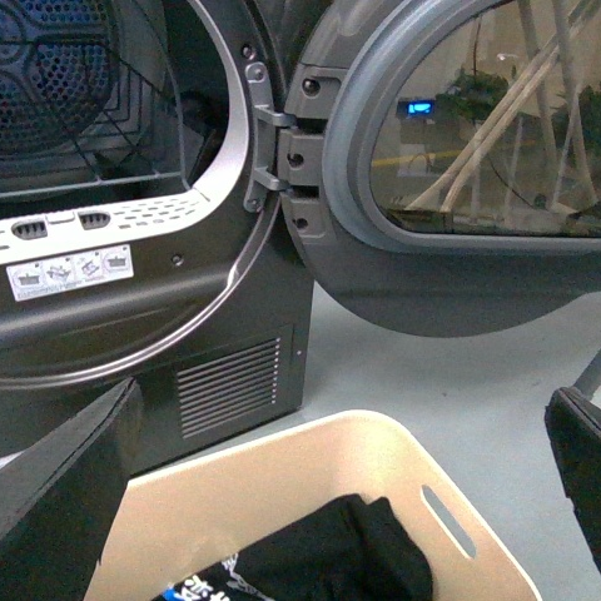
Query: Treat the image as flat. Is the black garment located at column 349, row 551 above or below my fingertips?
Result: In the image, the black garment located at column 349, row 551 is below the fingertips.
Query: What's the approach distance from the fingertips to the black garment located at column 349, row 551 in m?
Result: Approx. 0.196 m.
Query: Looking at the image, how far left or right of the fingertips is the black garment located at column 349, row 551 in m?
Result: Estimate: 0.039 m to the right.
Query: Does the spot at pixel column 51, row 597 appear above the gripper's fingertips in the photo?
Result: No.
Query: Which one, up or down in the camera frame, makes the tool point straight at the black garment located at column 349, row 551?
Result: Go down.
